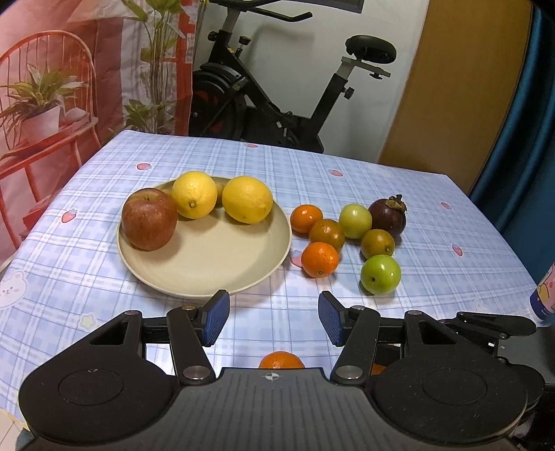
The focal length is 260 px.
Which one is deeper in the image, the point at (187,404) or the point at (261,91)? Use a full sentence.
Of the point at (261,91) and the point at (187,404), the more distant from the viewpoint is the point at (261,91).
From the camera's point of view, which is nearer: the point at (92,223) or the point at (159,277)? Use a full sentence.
Between the point at (92,223) and the point at (159,277), the one that comes first in depth is the point at (159,277).
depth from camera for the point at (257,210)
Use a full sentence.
The z-distance from the camera to the point at (257,210) is 11.5 inches.
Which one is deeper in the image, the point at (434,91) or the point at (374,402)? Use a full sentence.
From the camera's viewpoint, the farther of the point at (374,402) and the point at (434,91) is the point at (434,91).
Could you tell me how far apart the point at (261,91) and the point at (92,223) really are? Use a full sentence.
The distance of the point at (261,91) from the point at (92,223) is about 38.7 inches.
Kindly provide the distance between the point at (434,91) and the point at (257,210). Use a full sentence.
Taking depth into account, the point at (434,91) and the point at (257,210) are 24.5 inches apart.
